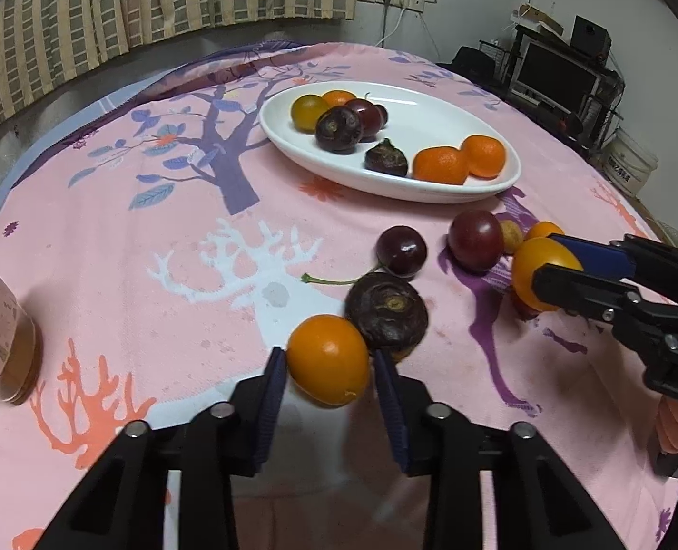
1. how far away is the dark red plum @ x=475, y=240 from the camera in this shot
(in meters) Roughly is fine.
around 0.16 meters
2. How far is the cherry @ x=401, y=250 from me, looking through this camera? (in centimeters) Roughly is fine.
around 15 centimeters
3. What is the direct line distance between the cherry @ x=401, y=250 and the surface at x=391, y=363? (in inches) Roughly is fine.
around 3 inches
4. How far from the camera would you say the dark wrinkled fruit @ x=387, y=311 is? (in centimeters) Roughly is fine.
around 13 centimeters
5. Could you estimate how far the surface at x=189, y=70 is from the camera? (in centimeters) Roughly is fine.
around 34 centimeters
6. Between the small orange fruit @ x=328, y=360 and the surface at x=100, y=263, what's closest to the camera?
the small orange fruit @ x=328, y=360
